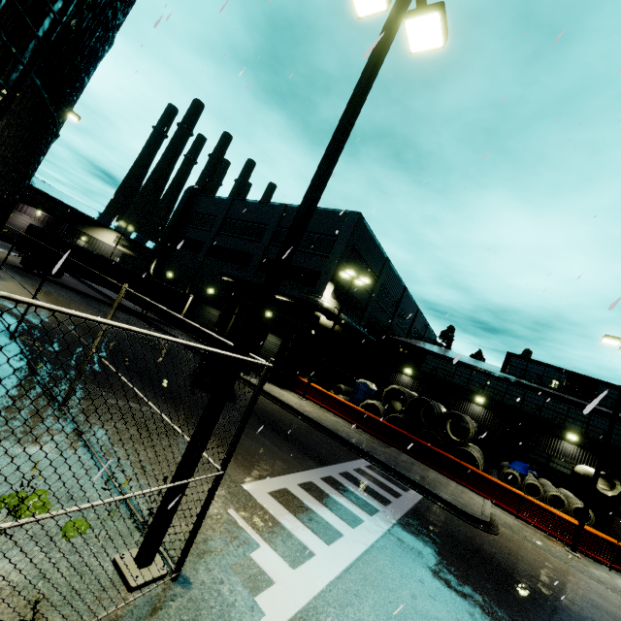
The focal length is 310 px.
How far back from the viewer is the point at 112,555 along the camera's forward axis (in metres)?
4.09

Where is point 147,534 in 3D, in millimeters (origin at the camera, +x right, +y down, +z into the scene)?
(-2126, 2926, 4062)

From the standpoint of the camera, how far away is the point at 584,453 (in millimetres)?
21172

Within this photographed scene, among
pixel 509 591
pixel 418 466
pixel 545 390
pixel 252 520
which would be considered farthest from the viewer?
pixel 545 390

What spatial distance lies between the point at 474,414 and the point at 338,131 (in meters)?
26.4

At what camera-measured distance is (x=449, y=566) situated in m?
8.02

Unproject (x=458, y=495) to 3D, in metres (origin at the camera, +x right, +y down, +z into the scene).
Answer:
(6.84, 8.54, 14.35)

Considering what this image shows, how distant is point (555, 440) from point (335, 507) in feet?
72.2

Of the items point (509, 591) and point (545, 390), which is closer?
point (509, 591)

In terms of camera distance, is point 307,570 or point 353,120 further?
point 307,570

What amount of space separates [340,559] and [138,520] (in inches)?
158

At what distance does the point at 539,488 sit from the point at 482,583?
13.2 metres

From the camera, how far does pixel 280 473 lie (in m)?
9.09

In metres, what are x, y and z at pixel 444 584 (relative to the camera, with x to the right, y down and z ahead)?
(3.07, 6.25, 7.08)

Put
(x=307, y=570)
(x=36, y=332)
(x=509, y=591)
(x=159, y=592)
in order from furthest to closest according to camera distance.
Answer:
(x=36, y=332), (x=509, y=591), (x=307, y=570), (x=159, y=592)

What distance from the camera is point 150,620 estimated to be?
138 inches

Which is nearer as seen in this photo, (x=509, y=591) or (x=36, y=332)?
(x=509, y=591)

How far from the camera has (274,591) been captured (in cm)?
482

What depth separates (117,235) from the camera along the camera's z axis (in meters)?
54.2

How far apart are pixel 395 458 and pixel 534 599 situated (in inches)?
316

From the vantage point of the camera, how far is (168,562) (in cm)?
423

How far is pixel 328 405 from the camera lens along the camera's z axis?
21.8m

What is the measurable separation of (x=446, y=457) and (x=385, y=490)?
7.71 meters
